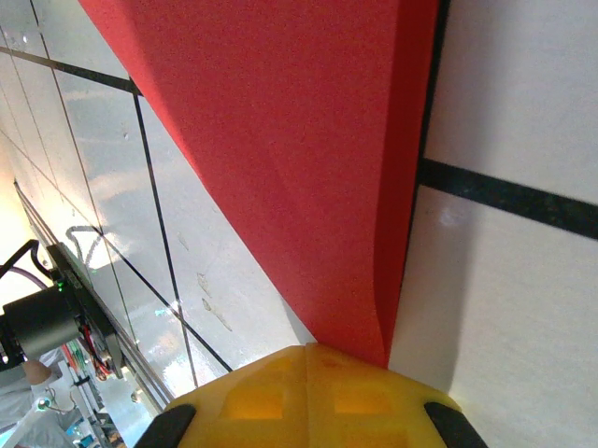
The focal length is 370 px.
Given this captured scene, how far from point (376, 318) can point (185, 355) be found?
5.73 inches

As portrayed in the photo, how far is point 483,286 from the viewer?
5.3 centimetres

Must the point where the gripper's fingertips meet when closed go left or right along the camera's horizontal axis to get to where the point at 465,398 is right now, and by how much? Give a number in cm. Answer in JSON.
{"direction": "right", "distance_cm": 2.6}

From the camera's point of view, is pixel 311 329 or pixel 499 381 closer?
pixel 499 381

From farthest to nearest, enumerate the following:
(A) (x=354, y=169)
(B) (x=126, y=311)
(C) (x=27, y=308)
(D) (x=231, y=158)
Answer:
(C) (x=27, y=308)
(B) (x=126, y=311)
(D) (x=231, y=158)
(A) (x=354, y=169)

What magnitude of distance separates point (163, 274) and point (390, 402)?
128 millimetres

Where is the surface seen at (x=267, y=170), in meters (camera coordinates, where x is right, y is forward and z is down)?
(-0.006, 0.071, -0.011)

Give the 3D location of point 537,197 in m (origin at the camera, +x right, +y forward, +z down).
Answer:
(0.028, 0.043, -0.004)

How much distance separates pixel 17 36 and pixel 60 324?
0.275 metres

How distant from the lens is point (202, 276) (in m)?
0.131

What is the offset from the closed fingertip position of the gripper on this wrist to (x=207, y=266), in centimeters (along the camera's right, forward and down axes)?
(-3.3, 3.1, -2.1)

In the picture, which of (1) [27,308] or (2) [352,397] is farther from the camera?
(1) [27,308]

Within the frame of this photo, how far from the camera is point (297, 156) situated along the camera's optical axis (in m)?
0.063

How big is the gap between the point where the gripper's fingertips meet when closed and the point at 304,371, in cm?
1.9

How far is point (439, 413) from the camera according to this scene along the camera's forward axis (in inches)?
2.33

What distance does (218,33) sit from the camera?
6.4cm

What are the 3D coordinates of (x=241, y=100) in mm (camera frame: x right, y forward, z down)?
(-10, 67, -23)

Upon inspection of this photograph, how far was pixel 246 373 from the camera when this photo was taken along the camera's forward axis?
7.5 centimetres

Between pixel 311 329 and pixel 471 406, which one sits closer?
pixel 471 406

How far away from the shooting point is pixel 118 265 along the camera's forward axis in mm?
229

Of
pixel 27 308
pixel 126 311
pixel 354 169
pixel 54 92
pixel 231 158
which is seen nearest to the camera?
pixel 354 169

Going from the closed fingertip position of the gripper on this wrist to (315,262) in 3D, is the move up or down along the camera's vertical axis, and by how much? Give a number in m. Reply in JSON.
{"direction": "up", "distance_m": 0.028}

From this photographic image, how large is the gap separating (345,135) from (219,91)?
0.032 m

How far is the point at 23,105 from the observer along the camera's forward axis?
274 mm

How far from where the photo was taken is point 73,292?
0.382 meters

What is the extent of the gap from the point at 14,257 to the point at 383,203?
18.12 inches

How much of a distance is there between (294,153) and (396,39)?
0.025 m
